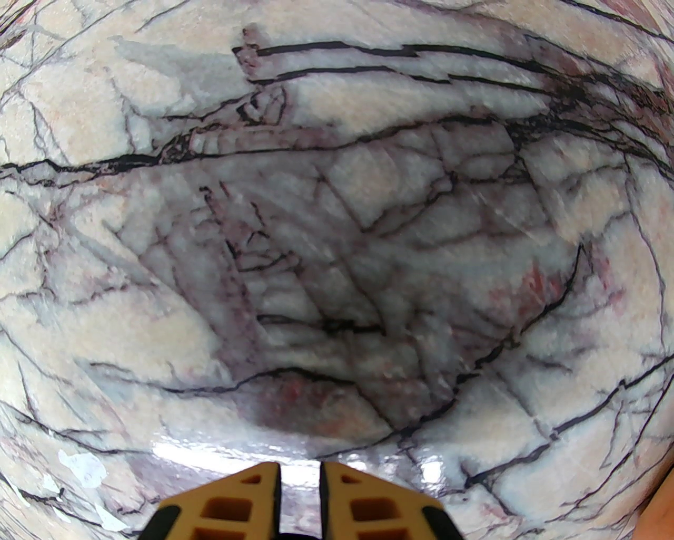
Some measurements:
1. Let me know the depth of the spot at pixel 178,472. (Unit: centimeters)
about 11.6cm
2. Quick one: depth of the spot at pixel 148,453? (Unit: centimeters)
about 11.8cm
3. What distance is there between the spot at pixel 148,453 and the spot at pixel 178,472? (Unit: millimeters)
about 14mm
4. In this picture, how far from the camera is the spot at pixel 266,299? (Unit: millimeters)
about 106mm
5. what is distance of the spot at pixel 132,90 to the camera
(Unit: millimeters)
about 109mm
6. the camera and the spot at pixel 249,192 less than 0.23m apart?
yes
